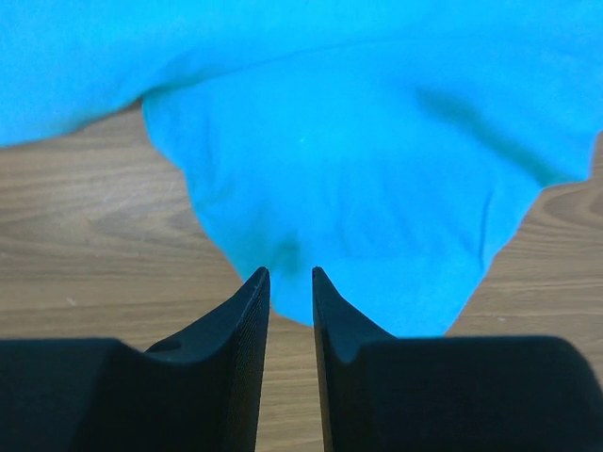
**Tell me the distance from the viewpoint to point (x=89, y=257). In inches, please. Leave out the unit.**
7.0

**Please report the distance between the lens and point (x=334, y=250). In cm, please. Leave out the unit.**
18.2

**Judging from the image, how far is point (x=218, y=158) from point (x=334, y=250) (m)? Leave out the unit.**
0.070

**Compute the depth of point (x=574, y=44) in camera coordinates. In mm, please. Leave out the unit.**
149

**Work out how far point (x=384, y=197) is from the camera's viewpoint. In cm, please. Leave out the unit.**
17.2

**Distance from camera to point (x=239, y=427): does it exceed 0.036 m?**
yes

